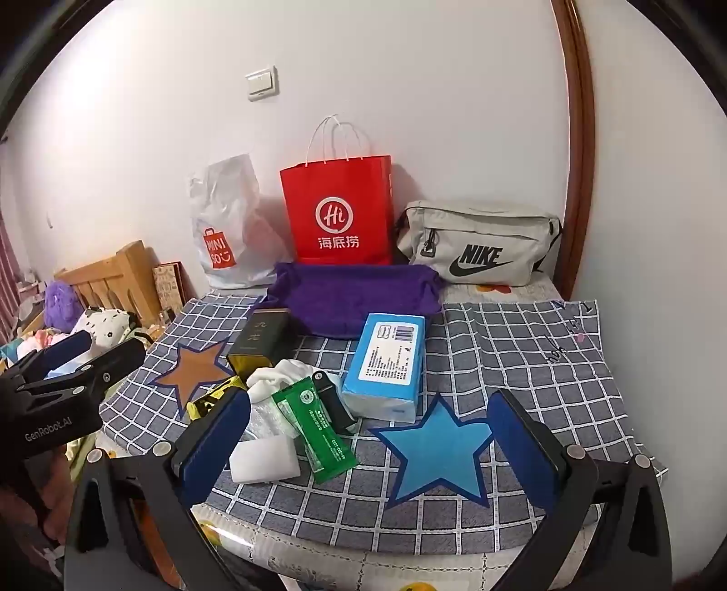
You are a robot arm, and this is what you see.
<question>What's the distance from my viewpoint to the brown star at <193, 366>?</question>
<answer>Approx. 0.445m</answer>
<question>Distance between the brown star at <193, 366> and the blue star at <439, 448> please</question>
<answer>Approx. 0.443m</answer>
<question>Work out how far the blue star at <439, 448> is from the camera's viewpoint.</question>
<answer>Approx. 0.300m</answer>
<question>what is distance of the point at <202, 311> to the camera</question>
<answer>Approx. 0.593m</answer>
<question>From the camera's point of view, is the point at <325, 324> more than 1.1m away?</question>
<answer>No</answer>
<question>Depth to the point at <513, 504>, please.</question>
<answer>Approx. 0.223m</answer>
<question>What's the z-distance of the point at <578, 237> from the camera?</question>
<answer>Approx. 0.577m</answer>
